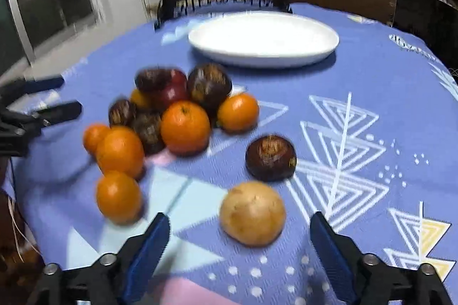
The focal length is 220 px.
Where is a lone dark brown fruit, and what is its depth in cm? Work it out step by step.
Pixel: (270, 158)
Edge pixels: (245, 158), (296, 158)
Apparent size = 296 − 245 = 51 px
Actual size ≈ 4.0 cm
Distance = focal length × actual size ÷ apparent size = 220 × 4.0 ÷ 51 = 17.3 cm
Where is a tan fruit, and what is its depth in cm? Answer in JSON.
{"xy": [252, 213], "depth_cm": 12.3}
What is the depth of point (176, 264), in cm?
12.9
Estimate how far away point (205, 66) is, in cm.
19.2
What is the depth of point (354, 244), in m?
0.082
